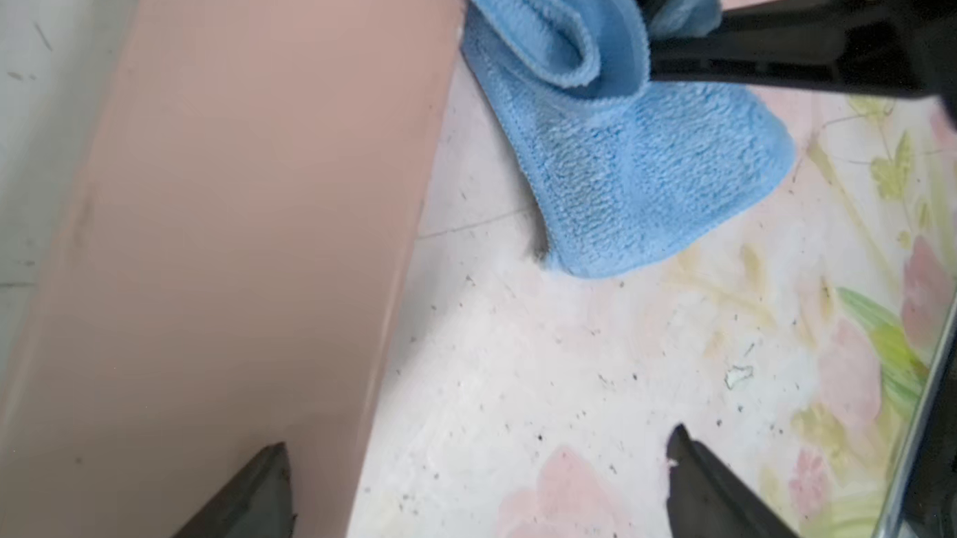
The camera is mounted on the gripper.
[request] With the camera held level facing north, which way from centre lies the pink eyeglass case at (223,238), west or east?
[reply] west
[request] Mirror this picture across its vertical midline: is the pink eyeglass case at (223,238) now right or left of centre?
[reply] right
